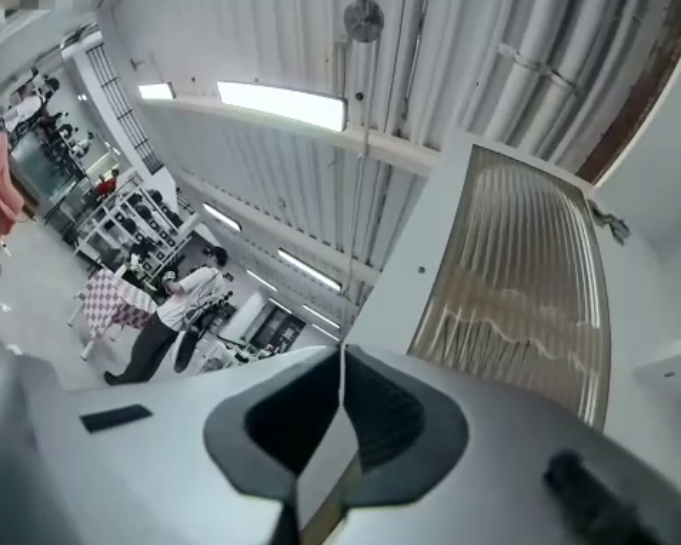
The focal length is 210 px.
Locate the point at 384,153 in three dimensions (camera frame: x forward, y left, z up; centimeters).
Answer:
(131.9, -30.8, 81.4)

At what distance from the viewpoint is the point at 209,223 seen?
4761 millimetres

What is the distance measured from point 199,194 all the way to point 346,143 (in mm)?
4225

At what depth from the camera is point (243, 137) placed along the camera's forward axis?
86.76 inches

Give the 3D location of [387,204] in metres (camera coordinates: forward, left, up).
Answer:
(2.022, -0.469, 0.664)

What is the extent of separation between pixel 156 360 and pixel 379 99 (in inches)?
111.37

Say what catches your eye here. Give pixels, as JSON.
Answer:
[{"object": "door", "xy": [510, 260]}]

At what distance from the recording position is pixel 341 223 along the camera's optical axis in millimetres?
2692

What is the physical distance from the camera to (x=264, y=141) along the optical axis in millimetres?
2105

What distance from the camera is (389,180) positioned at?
176.2 centimetres

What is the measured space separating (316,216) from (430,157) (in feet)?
6.135

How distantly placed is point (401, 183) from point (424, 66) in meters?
0.950

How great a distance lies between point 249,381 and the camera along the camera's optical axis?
0.070 meters

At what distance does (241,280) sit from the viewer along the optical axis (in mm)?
5524

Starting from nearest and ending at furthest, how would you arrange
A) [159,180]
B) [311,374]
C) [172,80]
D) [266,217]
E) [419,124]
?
[311,374], [419,124], [172,80], [266,217], [159,180]

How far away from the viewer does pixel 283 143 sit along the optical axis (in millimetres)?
1989

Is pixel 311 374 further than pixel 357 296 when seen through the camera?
No

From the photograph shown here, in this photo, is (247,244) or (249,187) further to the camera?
(247,244)
